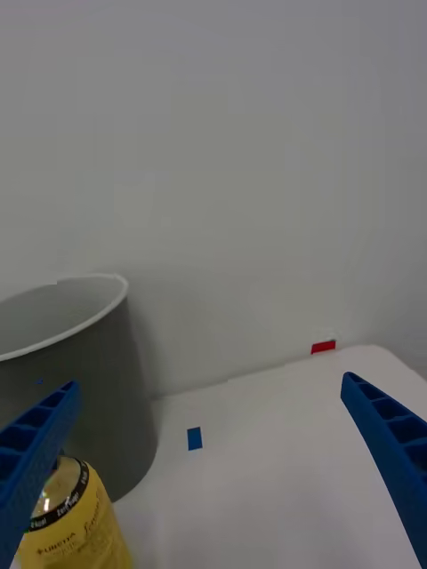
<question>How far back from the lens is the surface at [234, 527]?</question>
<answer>34.8 cm</answer>
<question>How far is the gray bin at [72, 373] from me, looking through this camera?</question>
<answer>32.3 cm</answer>
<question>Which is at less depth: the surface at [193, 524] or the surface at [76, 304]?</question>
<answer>The surface at [193, 524]</answer>
